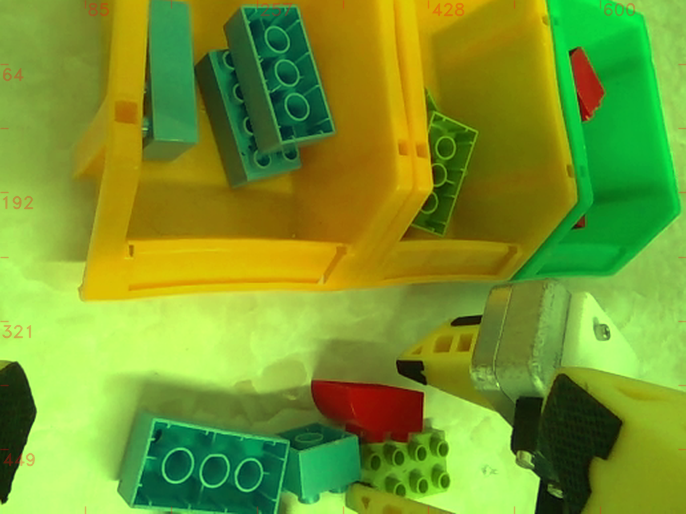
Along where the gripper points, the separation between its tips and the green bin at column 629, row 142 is 0.273 m.
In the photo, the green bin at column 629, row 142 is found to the right of the gripper.
